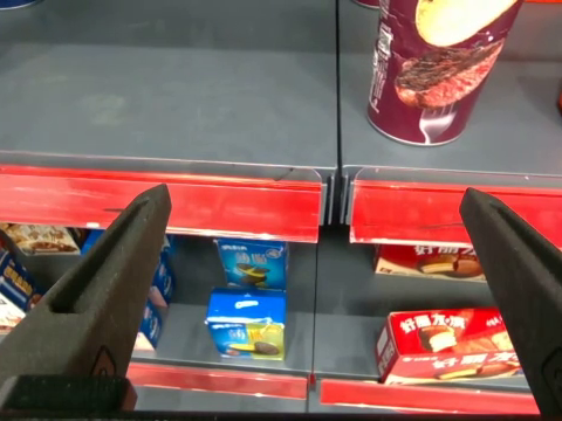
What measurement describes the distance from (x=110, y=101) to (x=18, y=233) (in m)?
0.48

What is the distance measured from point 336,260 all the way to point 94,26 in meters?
0.48

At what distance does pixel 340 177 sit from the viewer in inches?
9.08

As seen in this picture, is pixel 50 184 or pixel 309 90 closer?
pixel 50 184

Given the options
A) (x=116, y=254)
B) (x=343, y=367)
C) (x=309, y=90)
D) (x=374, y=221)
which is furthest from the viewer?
(x=343, y=367)

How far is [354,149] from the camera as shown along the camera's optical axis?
0.785 feet

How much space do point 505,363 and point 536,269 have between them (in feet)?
1.60

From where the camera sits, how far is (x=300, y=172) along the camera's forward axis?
9.12 inches

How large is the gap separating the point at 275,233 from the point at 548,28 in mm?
307

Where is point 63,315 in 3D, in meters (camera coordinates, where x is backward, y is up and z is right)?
(-0.076, -0.021, -0.043)

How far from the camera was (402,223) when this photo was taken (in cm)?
22.9

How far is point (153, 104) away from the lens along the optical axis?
0.28 metres

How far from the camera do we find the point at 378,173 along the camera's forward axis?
22.5 centimetres

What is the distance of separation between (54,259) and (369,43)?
0.62 m

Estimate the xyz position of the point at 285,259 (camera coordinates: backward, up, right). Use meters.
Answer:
(-0.555, -0.070, 0.006)

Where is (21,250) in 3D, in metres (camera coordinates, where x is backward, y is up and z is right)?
(-0.668, -0.070, -0.447)

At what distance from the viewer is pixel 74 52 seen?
0.33m

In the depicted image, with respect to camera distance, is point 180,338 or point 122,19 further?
point 180,338

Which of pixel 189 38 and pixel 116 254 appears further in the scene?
pixel 189 38

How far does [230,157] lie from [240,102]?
0.190 ft

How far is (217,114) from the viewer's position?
0.884 feet

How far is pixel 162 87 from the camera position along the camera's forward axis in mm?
295

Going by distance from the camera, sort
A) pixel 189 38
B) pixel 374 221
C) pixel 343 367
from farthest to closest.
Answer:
pixel 343 367, pixel 189 38, pixel 374 221
